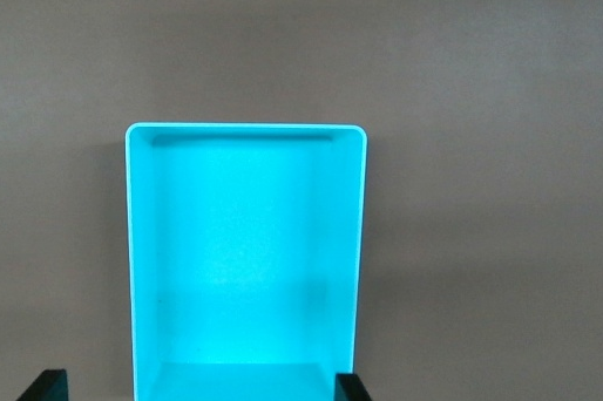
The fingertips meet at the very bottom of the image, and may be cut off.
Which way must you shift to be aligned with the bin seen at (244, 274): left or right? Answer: For the bin seen at (244, 274), it's right.
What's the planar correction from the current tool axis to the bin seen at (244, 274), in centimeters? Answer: Shift 2.6 cm right and 5.8 cm down.
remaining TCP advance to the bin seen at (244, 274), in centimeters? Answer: Something like 39.9 cm.
